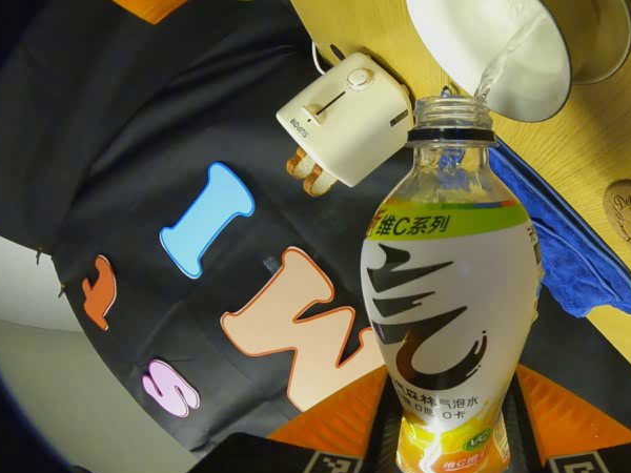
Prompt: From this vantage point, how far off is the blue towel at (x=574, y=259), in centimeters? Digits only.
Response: 27.0

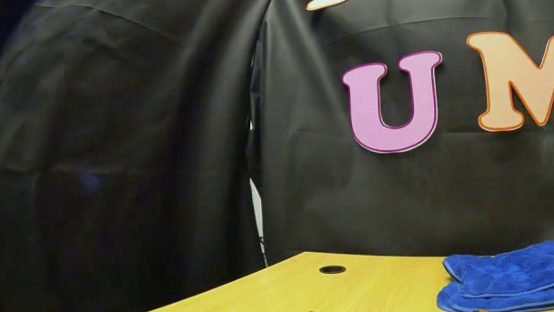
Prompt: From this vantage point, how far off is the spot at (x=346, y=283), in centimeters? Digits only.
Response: 45.3

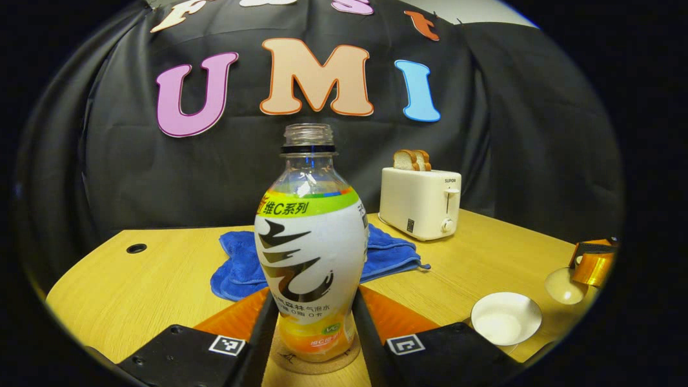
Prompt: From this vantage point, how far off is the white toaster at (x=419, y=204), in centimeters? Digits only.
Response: 42.5

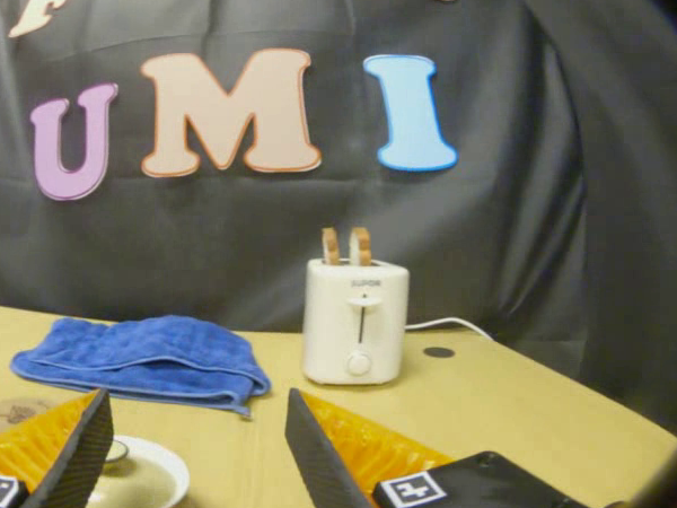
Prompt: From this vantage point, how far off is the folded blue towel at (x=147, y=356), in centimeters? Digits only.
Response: 35.4

